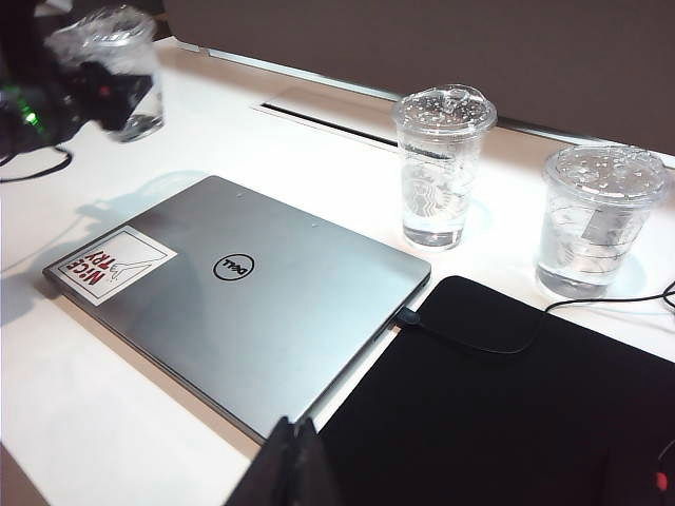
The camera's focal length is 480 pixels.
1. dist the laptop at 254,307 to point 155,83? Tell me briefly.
I'd say 238 mm.
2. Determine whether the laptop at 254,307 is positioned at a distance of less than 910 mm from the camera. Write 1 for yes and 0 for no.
1
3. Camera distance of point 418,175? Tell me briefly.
Looks like 456 mm.
